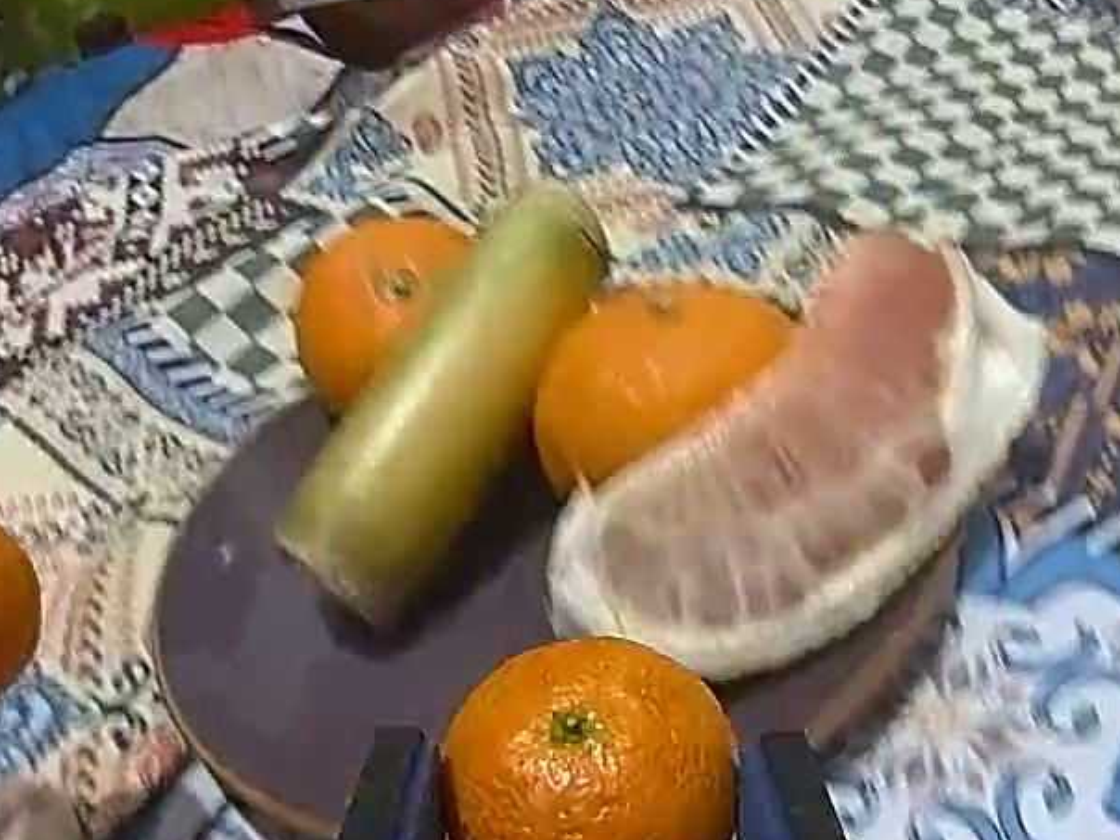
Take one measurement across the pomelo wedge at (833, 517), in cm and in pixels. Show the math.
True size: about 5.2 cm
Opposite edges: (726, 402), (900, 588)
Size in the image = sqrt((900 - 726)^2 + (588 - 402)^2) = 255 px
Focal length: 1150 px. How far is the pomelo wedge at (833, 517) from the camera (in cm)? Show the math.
Depth = focal length * true size / size in the image = 1150 * 5.2 / 255 = 23.5 cm
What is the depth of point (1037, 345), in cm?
24.1
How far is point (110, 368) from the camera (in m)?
0.36
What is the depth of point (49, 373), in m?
0.35
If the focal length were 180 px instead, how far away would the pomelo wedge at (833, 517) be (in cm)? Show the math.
Depth = focal length * true size / size in the image = 180 * 5.2 / 255 = 3.7 cm
